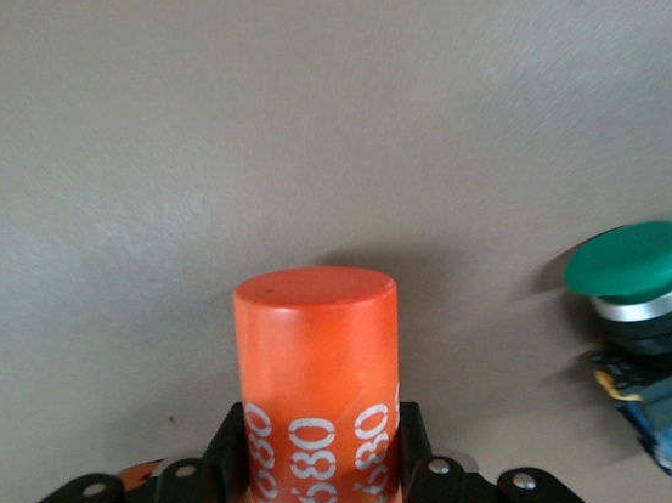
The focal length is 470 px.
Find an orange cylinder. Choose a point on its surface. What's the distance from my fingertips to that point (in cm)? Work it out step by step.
Where the fingertips would meet: at (326, 427), depth ≈ 16.4 cm
Orange cylinder: at (316, 326), depth ≈ 11.7 cm
Forward = object depth − fingertip depth = 11.7 − 16.4 = -4.7 cm
Right of the fingertips ≈ 0.0 cm
Down from the fingertips ≈ -4.3 cm
Total distance = √(forward² + right² + down²) = √((-4.7)² + 0.0² + (-4.3)²) = 6.4 cm
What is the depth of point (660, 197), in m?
0.16
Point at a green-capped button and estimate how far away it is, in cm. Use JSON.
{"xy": [634, 263], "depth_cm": 13.6}
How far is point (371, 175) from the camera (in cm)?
16.2
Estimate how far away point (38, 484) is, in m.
0.19
